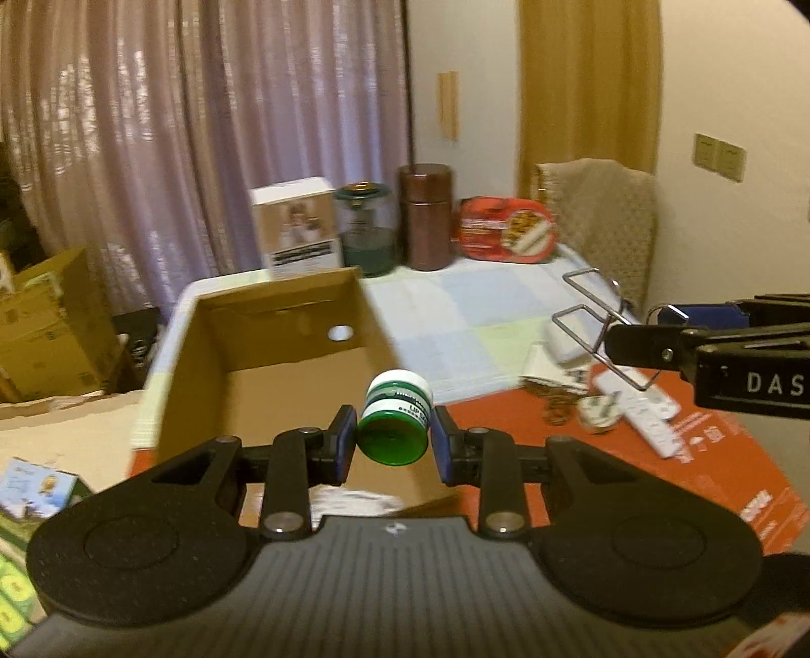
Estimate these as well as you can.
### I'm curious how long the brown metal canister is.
roughly 205 mm

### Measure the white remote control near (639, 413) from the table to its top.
roughly 17 mm

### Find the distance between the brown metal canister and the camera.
roughly 651 mm

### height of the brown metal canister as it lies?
roughly 186 mm

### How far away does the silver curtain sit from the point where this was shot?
roughly 1111 mm

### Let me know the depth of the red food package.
roughly 716 mm

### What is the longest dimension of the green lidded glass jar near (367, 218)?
roughly 178 mm

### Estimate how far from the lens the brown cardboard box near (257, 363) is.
roughly 502 mm

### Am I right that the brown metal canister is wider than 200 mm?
no

